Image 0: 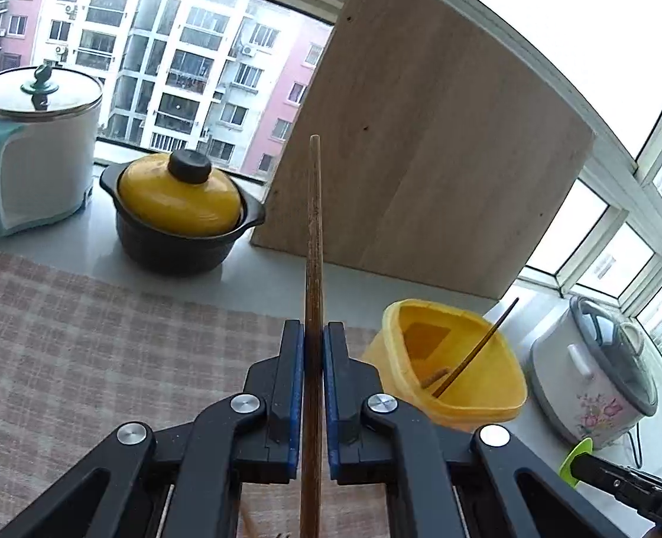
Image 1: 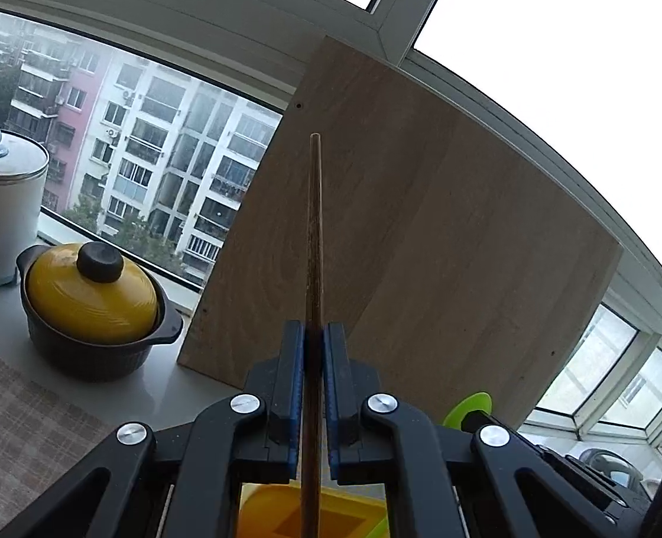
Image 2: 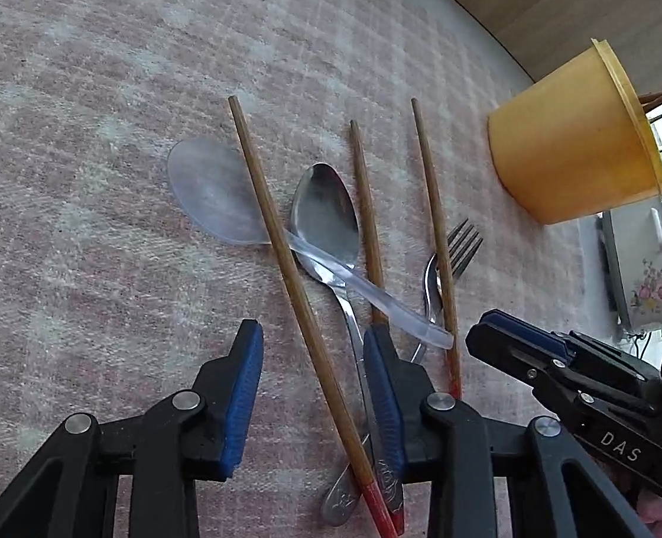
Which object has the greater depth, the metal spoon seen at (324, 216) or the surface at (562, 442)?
the metal spoon seen at (324, 216)
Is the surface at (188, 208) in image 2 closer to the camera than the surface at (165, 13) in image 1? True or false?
true
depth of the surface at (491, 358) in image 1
roughly 0.468 meters
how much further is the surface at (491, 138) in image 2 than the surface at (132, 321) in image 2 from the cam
roughly 0.177 meters
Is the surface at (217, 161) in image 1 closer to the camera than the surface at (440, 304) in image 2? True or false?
false
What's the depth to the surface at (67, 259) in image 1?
roughly 0.297 meters
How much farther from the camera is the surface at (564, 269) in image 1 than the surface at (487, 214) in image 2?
0.188 meters
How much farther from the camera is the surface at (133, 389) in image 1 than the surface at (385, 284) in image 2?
0.157 meters
